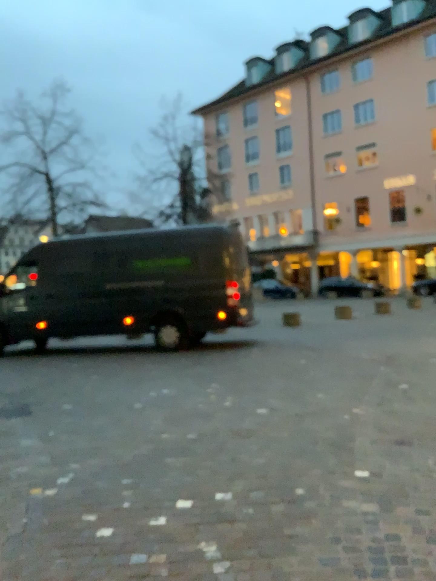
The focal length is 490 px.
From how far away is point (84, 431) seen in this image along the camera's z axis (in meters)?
4.86

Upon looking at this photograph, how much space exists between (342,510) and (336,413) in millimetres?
2074

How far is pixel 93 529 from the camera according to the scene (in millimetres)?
2836

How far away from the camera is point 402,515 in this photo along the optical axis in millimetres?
2768

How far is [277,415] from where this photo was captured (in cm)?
494

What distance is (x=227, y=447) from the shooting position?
4121mm

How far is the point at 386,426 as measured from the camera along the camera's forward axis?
4.36 m

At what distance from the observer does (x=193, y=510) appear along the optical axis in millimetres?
2996

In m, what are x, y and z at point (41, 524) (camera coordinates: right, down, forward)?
(-1.06, 1.45, 2.95)

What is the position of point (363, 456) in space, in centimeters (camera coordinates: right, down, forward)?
(110, 130, 370)

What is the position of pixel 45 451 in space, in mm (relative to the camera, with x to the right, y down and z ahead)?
(-1525, 1489, 4359)

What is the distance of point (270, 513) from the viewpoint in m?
2.89

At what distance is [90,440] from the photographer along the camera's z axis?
15.0 feet

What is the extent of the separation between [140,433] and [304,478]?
73.1 inches
